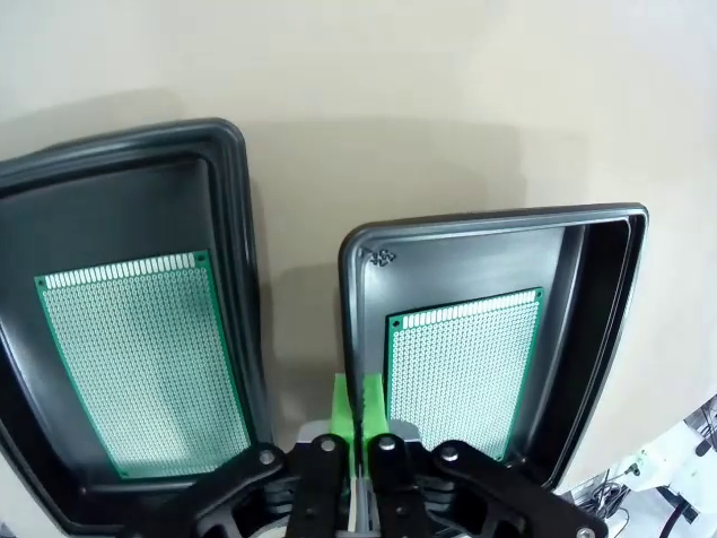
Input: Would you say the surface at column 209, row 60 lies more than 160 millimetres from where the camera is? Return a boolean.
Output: false
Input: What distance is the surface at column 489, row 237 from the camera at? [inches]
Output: I'd estimate 5.7 inches.
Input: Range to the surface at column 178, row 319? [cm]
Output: The camera is 15.7 centimetres from the surface at column 178, row 319.
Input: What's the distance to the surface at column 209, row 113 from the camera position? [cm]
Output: Estimated at 13.6 centimetres.
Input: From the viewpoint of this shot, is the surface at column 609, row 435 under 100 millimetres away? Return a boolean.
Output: false
